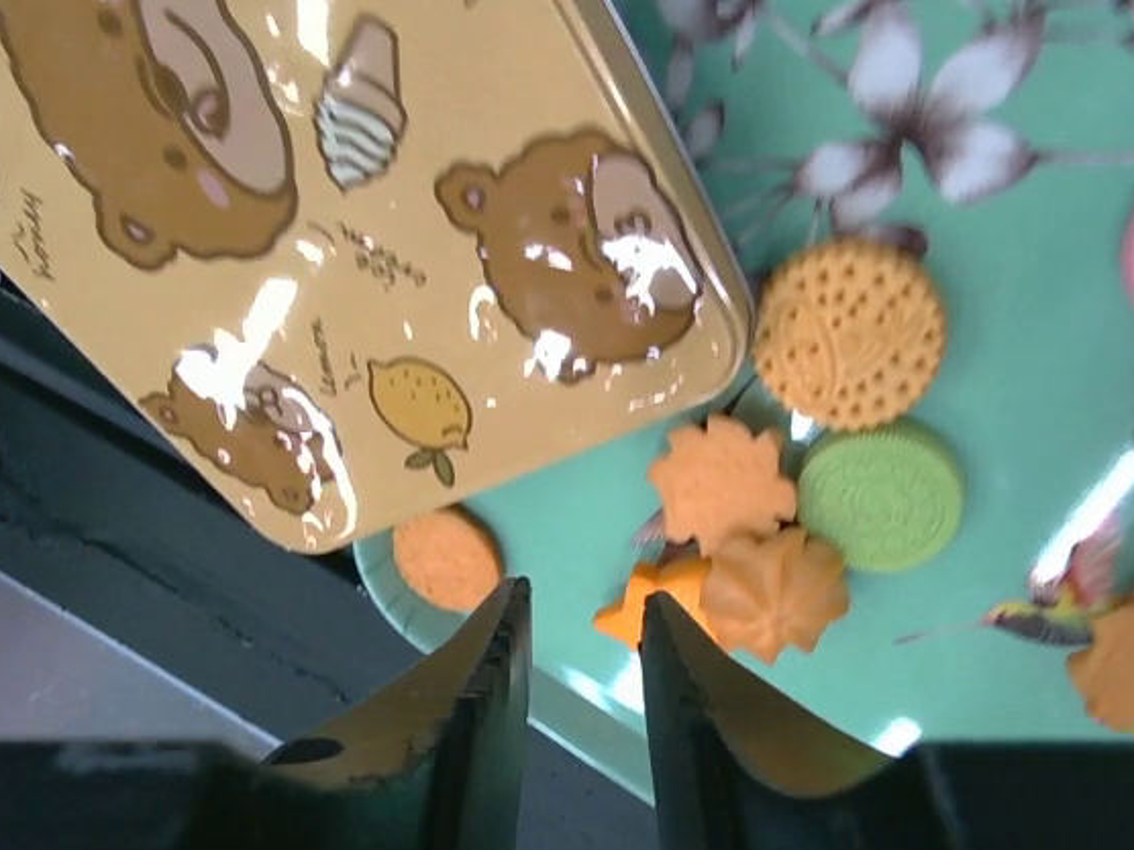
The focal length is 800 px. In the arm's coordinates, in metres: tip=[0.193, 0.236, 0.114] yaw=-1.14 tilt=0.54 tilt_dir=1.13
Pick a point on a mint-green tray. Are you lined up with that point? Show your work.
Mint-green tray: at (1096, 92)
Where the gripper would land: (697, 433)
Error right in the image ≈ 0.080 m
Error up in the image ≈ 0.084 m
Image right, in the arm's axes = (cos(yaw), sin(yaw)) = (cos(-1.14), sin(-1.14)) = (0.418, -0.909)
Image up, in the arm's axes = (-sin(yaw), cos(yaw)) = (0.909, 0.418)
Move = error right * image right + error up * image up = 0.080 * (0.418, -0.909) + 0.084 * (0.909, 0.418) = (0.110, -0.038) m
Target = tip + move = (0.193, 0.236) + (0.110, -0.038) = (0.303, 0.198) m
Distance to move = sqrt(0.110^2 + (-0.038)^2) = 0.116 m
Lined up (within 0.02 m)? 0.116 >= 0.02, so no
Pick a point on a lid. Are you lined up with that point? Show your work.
Lid: at (392, 253)
Where the gripper would land: (697, 433)
Error right in the image ≈ -0.073 m
Error up in the image ≈ 0.050 m
Image right, in the arm's axes = (cos(yaw), sin(yaw)) = (cos(-1.14), sin(-1.14)) = (0.418, -0.909)
Image up, in the arm's axes = (-sin(yaw), cos(yaw)) = (0.909, 0.418)
Move = error right * image right + error up * image up = -0.073 * (0.418, -0.909) + 0.050 * (0.909, 0.418) = (0.015, 0.087) m
Target = tip + move = (0.193, 0.236) + (0.015, 0.087) = (0.208, 0.323) m
Distance to move = sqrt(0.015^2 + 0.087^2) = 0.088 m
Lined up (within 0.02 m)? 0.088 >= 0.02, so no
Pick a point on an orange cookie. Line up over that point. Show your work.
Orange cookie: at (851, 341)
Where the gripper would land: (697, 433)
Error right in the image ≈ 0.038 m
Error up in the image ≈ 0.029 m
Image right, in the arm's axes = (cos(yaw), sin(yaw)) = (cos(-1.14), sin(-1.14)) = (0.418, -0.909)
Image up, in the arm's axes = (-sin(yaw), cos(yaw)) = (0.909, 0.418)
Move = error right * image right + error up * image up = 0.038 * (0.418, -0.909) + 0.029 * (0.909, 0.418) = (0.042, -0.022) m
Target = tip + move = (0.193, 0.236) + (0.042, -0.022) = (0.235, 0.214) m
Distance to move = sqrt(0.042^2 + (-0.022)^2) = 0.047 m
Lined up already (within 0.02 m)? 0.047 >= 0.02, so no
